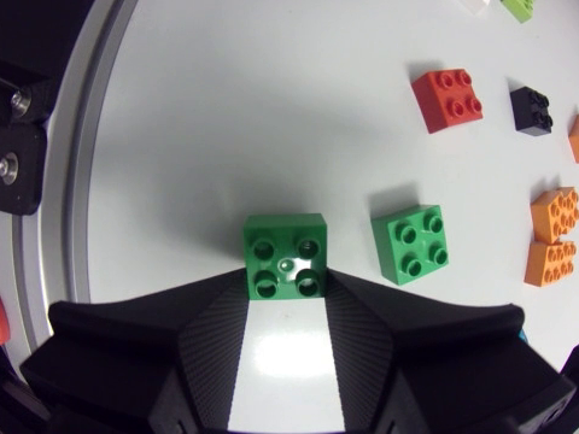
[request] How far into the scene is the point at (337,244), counting from the camera?
[reply] About 13.4 centimeters.
[request] How far into the scene is the point at (461,81), counting from the camera?
[reply] About 11.4 centimeters.
[request] How far into the scene is the point at (335,47), counting from the camera?
[reply] About 12.7 centimeters.
[request] How far into the scene is the point at (232,97), counting from the camera?
[reply] About 12.4 centimeters.
[request] How far into the scene is the point at (217,175), counting from the camera?
[reply] About 12.5 centimeters.
[request] How far into the scene is the point at (193,221), counting from the camera?
[reply] About 12.5 centimeters.
